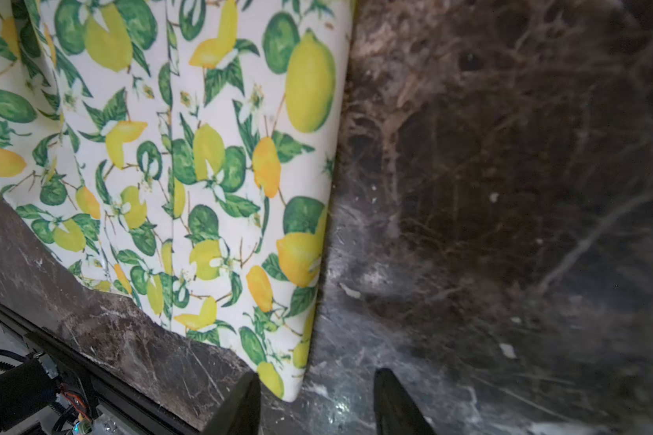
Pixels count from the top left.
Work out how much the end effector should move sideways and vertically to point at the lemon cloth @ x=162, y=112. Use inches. 3.1 left / 3.1 up
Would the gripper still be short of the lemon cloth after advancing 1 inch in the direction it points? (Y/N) Y
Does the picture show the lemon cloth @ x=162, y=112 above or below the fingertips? above
